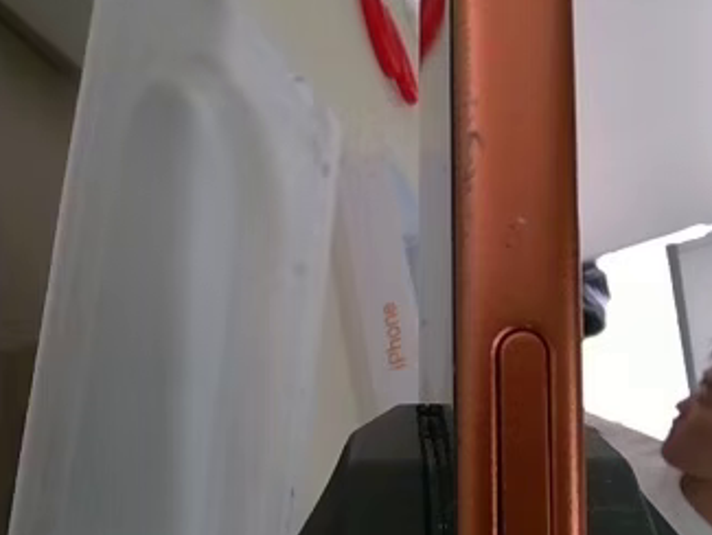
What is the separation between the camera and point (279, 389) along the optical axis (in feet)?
0.767

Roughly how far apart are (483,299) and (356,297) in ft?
1.017

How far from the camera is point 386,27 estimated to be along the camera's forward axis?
1.953ft

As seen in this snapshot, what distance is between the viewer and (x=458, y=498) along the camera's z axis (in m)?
0.060

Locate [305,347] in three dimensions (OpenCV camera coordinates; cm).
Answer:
(-1.5, 2.5, 26.1)

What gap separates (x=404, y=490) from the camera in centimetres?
7.2

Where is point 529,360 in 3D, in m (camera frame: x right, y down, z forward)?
(0.012, 0.007, 0.060)

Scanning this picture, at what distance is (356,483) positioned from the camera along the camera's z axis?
0.239 feet

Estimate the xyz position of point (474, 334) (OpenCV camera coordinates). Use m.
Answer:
(0.008, 0.005, 0.061)

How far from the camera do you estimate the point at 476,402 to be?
60 mm

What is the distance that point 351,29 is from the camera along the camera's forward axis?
1.784 feet

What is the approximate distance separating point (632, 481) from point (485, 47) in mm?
39

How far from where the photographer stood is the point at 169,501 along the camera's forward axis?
17.8 centimetres

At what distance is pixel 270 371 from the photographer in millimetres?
231

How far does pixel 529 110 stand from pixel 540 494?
0.028 metres
